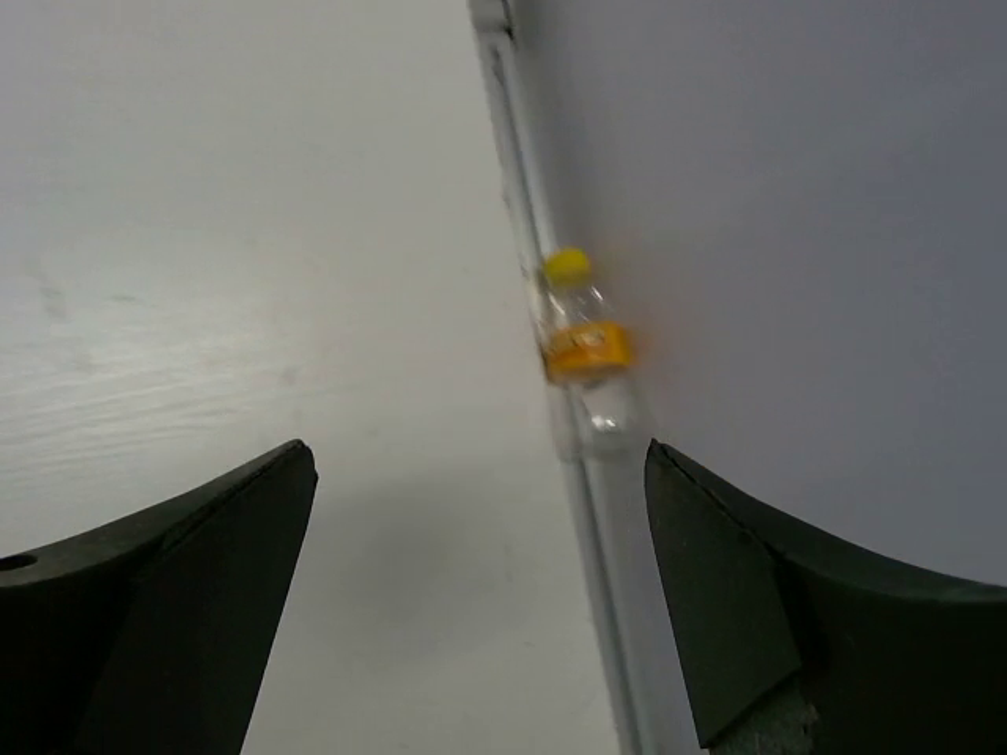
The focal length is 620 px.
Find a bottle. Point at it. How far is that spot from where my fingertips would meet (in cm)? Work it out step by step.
Where the fingertips would meet: at (477, 455), depth: about 14.9 cm
Bottle: at (586, 353), depth: about 41.3 cm
Ahead = object depth - fingertip depth = 41.3 - 14.9 = 26.4 cm
Right of the fingertips: about 6.1 cm
Down from the fingertips: about -3.9 cm
Distance = sqrt(ahead^2 + right^2 + down^2) = sqrt(26.4^2 + 6.1^2 + (-3.9)^2) = 27.4 cm
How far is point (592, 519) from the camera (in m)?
0.450
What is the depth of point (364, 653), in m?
0.378
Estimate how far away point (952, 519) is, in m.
0.264
